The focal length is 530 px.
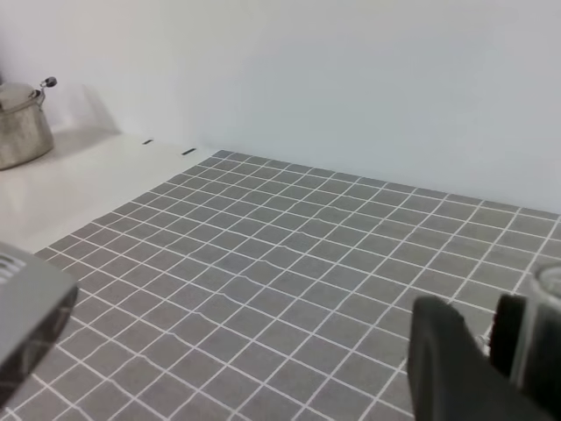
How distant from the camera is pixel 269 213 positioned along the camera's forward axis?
0.768 metres

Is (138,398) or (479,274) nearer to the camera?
(138,398)

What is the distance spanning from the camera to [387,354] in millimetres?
495

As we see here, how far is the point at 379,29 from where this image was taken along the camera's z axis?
27.42 inches

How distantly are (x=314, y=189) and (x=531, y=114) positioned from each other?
0.311m

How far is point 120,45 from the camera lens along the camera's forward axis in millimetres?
1061

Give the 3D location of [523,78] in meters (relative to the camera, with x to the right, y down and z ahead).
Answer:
(0.289, -0.168, 0.616)

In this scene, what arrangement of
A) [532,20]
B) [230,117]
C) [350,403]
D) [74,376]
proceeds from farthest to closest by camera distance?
[230,117] > [532,20] > [74,376] > [350,403]

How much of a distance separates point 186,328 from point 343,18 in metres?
0.457

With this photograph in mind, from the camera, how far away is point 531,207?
689mm

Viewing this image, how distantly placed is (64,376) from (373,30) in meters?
0.554

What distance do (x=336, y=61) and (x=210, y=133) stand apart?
33.4 centimetres

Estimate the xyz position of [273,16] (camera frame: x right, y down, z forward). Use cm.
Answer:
(0.4, -30.9, 79.2)

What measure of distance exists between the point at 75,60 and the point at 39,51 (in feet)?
0.498

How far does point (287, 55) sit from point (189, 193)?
10.42 inches

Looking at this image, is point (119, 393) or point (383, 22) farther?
point (383, 22)

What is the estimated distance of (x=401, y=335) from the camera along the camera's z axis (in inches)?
20.22

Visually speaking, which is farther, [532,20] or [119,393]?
[532,20]

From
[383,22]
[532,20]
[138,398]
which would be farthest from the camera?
[383,22]

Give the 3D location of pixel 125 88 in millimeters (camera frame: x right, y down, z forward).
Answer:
(-304, -287, 1120)

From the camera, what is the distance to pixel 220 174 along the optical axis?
91.7 cm

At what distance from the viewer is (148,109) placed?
1107 mm

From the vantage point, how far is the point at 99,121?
4.112 feet
